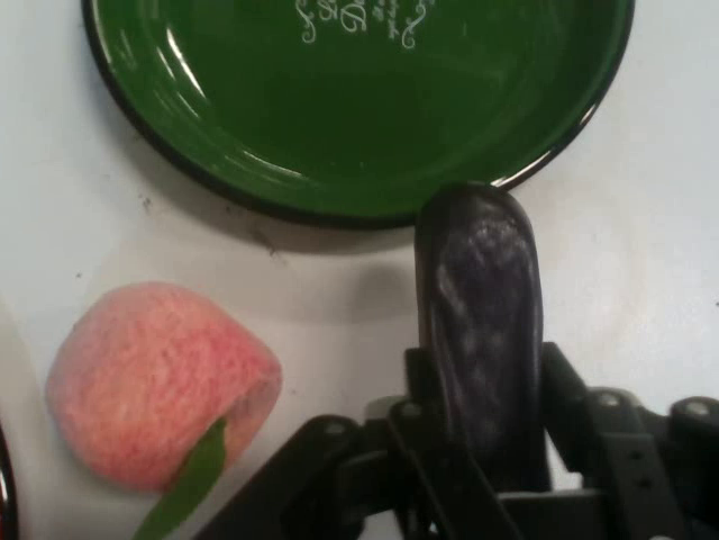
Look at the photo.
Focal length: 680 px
How far off is the spot at pixel (152, 68) from whoever took this picture in centimeters? Leave out the unit. -> 26.8
The eggplant seen at (480, 303) is how far from the camera in centimeters? Leave out the unit. -> 16.6
What's the depth to the spot at pixel (200, 303) in centimeters? Leave out the unit. -> 22.4
